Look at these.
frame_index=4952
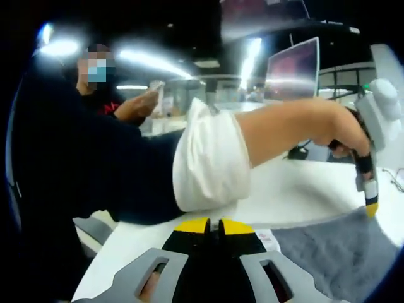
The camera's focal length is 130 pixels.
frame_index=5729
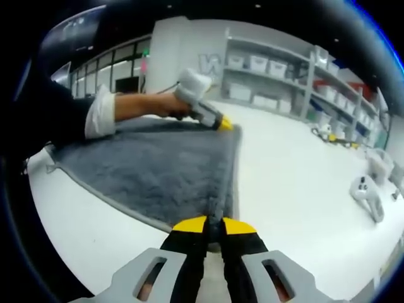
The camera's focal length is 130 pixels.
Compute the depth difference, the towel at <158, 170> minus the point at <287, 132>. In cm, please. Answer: -31.5 centimetres
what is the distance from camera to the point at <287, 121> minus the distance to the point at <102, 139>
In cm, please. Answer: 52.4 centimetres
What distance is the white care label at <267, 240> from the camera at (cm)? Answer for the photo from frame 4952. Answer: 12.8 centimetres
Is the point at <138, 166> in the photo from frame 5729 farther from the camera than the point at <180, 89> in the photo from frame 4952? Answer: Nope
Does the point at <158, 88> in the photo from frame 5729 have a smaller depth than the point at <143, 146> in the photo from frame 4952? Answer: Nope
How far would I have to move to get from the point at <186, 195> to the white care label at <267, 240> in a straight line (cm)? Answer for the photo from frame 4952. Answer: 11.1 centimetres
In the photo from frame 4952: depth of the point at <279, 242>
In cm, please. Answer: 12.2 centimetres
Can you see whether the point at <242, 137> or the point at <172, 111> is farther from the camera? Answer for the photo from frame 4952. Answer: The point at <172, 111>
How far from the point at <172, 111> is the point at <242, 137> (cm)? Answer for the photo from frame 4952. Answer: 513.8 centimetres
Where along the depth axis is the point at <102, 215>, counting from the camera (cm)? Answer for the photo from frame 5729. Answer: 9.8 centimetres
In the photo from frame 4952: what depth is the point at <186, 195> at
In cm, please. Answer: 12.8 centimetres
